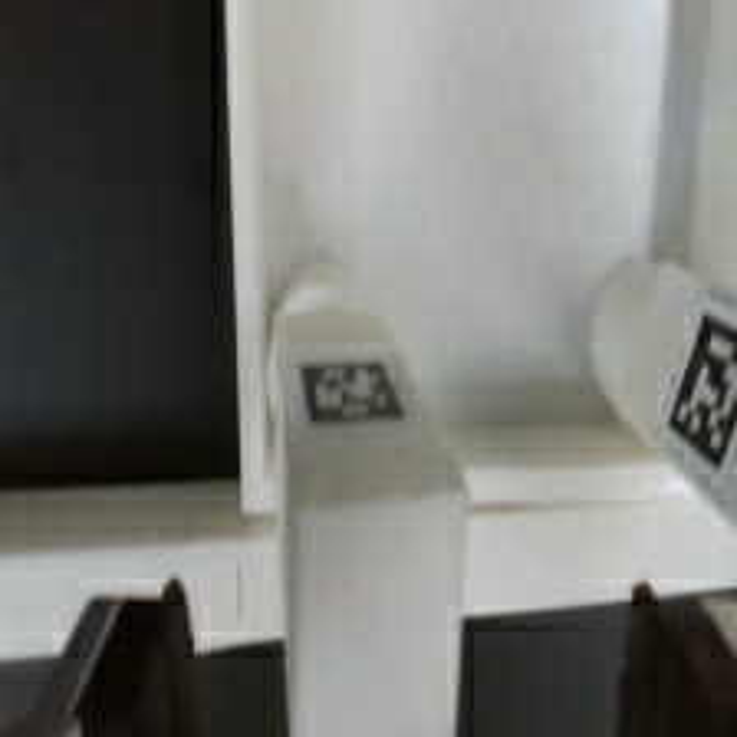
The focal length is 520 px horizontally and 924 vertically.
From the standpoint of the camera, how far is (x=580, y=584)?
178mm

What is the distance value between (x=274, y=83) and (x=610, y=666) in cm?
18.7

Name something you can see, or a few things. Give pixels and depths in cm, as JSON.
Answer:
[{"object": "slab", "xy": [495, 199], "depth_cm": 18.5}]

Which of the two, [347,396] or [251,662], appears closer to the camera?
[347,396]

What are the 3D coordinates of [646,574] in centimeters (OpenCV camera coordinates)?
(9.4, 4.1, 18.0)

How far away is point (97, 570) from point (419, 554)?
4.69 inches

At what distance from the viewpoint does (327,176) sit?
0.585 ft

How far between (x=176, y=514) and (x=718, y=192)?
0.663 ft

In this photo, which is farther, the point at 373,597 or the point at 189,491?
the point at 189,491

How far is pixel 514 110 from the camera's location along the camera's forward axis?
0.18 m

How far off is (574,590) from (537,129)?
91 mm

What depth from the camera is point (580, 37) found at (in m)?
0.18

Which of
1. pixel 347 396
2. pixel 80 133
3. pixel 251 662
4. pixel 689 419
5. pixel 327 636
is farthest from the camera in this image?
pixel 251 662

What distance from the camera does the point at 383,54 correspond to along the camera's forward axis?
0.572 ft

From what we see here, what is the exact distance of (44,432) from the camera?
183mm

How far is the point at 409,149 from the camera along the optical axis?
7.08 inches

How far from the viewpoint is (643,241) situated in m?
0.19

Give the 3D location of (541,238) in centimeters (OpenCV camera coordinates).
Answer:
(6.1, -2.5, 18.9)
